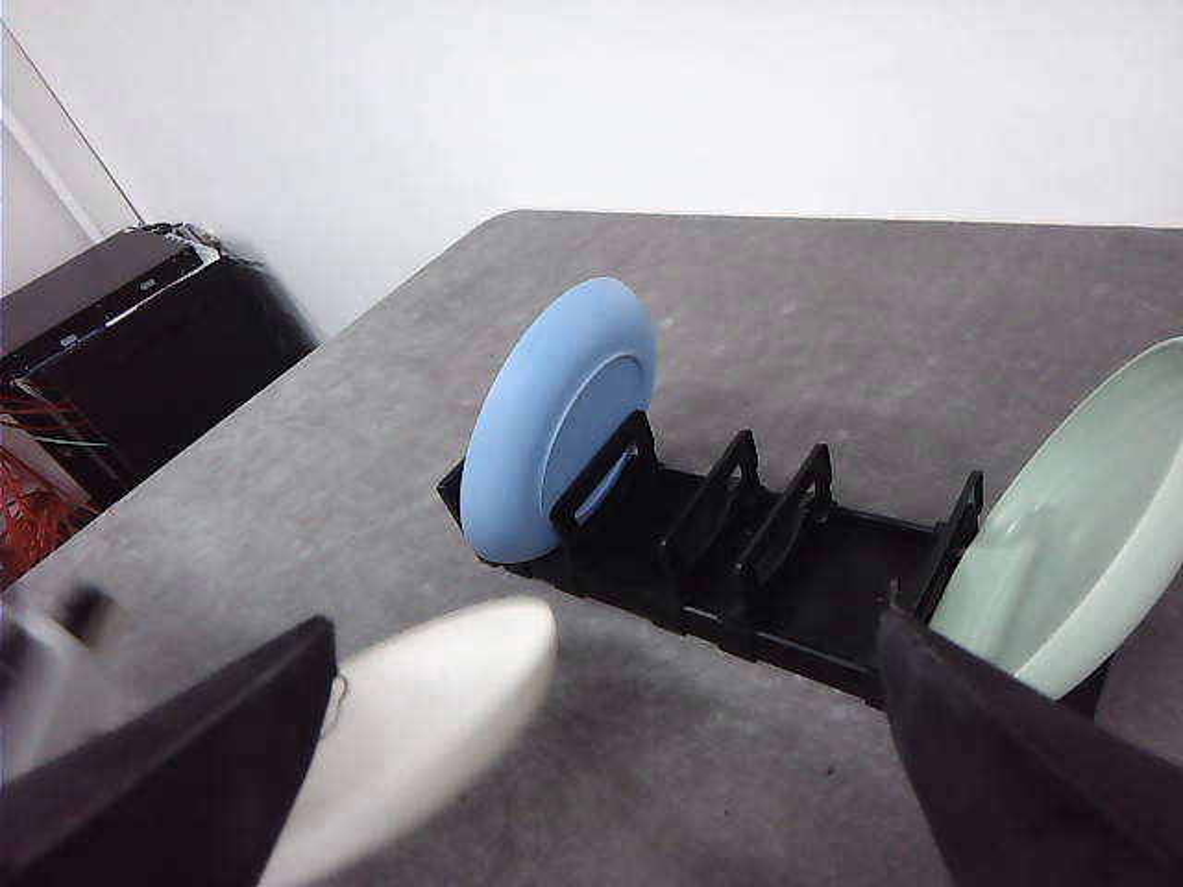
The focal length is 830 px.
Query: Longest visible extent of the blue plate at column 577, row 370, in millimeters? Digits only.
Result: 182
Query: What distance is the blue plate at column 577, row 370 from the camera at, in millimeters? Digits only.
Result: 483
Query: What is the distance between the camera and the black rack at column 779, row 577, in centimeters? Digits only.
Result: 50.8
